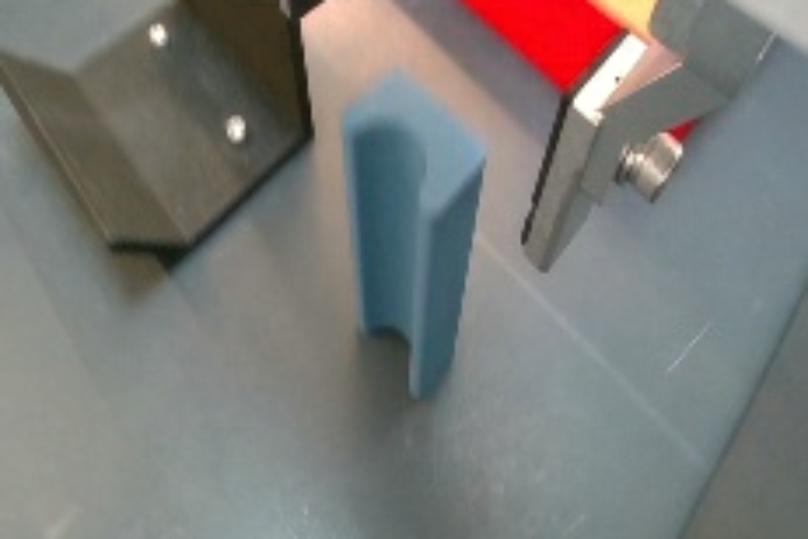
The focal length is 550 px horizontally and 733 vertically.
(1) So how far away from us is the block at x=410, y=169 in this picture? Roughly is fine.
Solution: 17 centimeters
